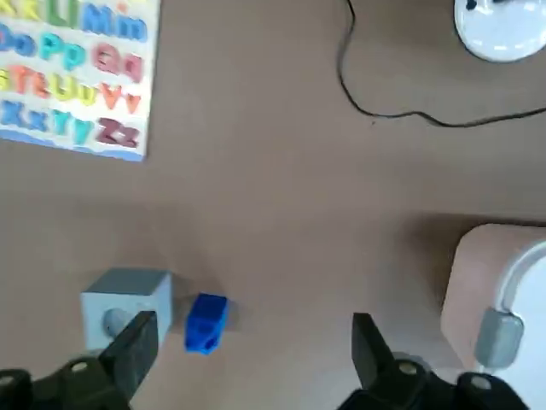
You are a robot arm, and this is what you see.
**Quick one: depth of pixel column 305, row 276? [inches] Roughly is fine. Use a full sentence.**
The estimated depth of pixel column 305, row 276 from the camera is 20 in.

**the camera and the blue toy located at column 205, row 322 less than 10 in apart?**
no

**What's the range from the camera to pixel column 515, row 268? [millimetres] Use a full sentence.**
Pixel column 515, row 268 has a depth from the camera of 343 mm.

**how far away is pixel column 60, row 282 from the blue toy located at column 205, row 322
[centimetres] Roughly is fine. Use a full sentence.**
The distance from the blue toy located at column 205, row 322 to pixel column 60, row 282 is 25 cm.

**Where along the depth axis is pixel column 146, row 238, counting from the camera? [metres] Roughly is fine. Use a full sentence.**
Pixel column 146, row 238 appears at a camera distance of 0.49 m.

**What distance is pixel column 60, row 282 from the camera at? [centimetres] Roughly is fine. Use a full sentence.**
The depth of pixel column 60, row 282 is 51 cm.

